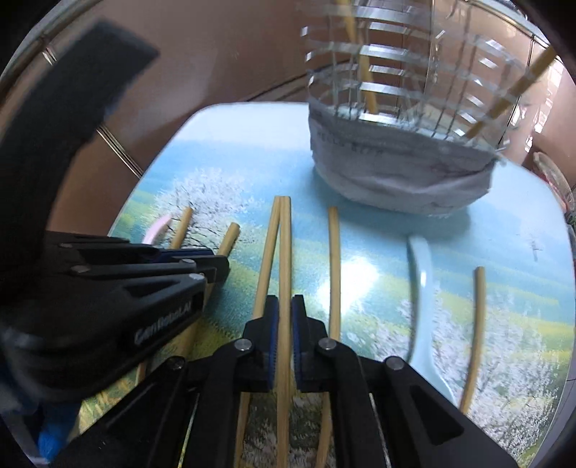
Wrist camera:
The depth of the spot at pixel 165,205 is 8 inches.
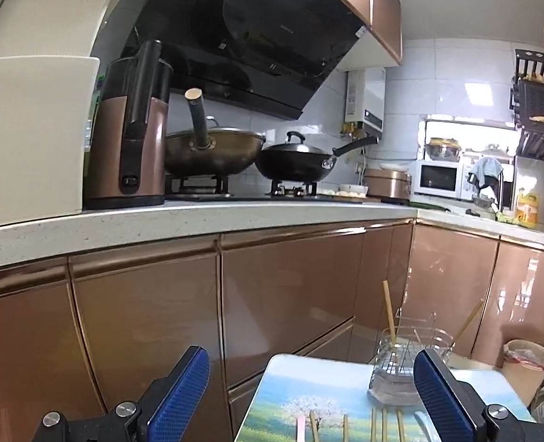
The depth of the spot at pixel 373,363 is 45 inches.
